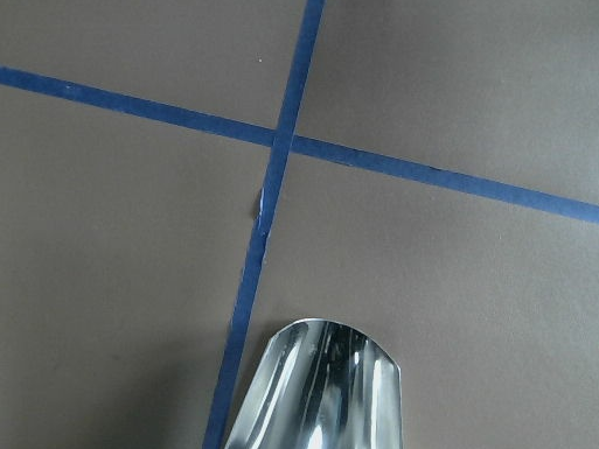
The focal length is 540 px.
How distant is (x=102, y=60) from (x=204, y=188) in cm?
9.2

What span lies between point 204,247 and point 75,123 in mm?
101

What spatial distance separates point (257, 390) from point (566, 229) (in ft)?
0.653

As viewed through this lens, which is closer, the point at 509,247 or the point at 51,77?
the point at 51,77

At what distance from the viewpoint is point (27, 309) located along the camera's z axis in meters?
0.291

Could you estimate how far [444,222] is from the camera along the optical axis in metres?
0.313

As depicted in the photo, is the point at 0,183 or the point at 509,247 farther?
the point at 509,247

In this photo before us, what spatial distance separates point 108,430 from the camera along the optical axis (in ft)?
0.959

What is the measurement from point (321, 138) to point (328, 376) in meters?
0.132

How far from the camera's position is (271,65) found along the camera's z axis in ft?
1.008

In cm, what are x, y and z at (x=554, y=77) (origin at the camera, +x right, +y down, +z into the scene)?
(14.8, -8.6, 32.2)

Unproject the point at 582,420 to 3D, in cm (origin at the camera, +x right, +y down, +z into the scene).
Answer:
(16.2, 11.3, 31.7)

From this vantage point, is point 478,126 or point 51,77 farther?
point 478,126

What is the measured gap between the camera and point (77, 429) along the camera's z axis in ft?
0.954

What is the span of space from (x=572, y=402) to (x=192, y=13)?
311 millimetres

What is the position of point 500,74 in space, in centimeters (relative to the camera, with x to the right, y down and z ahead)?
(11.6, -8.7, 31.9)

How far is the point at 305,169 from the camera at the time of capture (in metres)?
0.307

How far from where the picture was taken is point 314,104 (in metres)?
0.309

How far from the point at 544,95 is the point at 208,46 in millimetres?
196

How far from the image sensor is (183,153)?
301 mm

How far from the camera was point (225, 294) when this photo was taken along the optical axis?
0.986 feet
